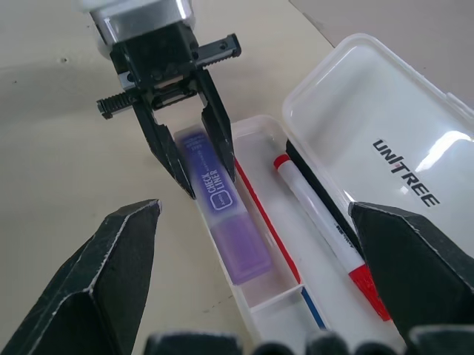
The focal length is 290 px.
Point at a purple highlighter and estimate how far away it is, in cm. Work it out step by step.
Location: (221, 214)
Edge pixels: (189, 130), (254, 277)
Span in the image = √((254 - 189)² + (277 - 130)²) = 161 px
True span ≈ 10.6 cm
Distance = focal length · true span / span in the image = 290 · 10.6 / 161 = 19.1 cm
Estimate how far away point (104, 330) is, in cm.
6.1
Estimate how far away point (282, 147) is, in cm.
24.7
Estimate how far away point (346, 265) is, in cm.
19.0
